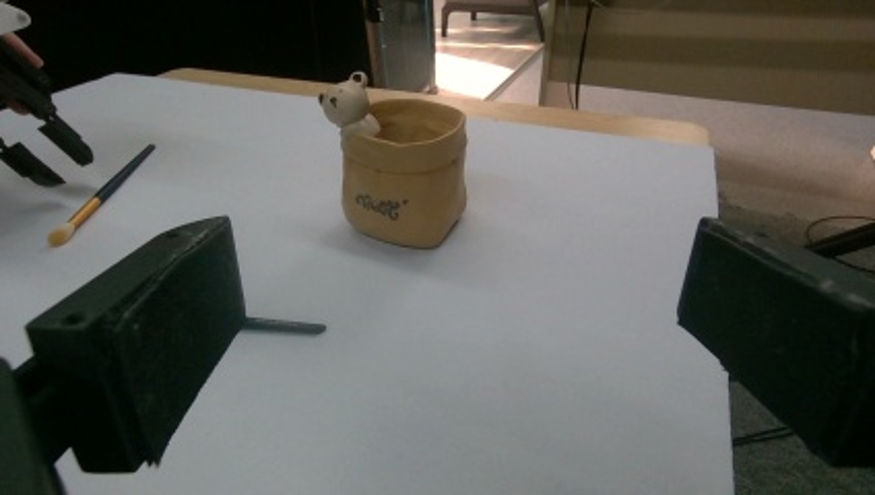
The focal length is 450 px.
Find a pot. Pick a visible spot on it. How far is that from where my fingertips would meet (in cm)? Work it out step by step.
Where the fingertips would meet: pixel (471, 273), depth ≈ 11.2 cm
Pot: pixel (405, 176), depth ≈ 26.5 cm
Ahead = object depth - fingertip depth = 26.5 - 11.2 = 15.3 cm
Right of the fingertips ≈ -2.7 cm
Down from the fingertips ≈ -4.8 cm
Total distance = √(ahead² + right² + down²) = √(15.3² + (-2.7)² + (-4.8)²) = 16.3 cm
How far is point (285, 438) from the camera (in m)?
0.199
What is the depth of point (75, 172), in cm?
41.7
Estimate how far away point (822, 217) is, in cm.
145.1
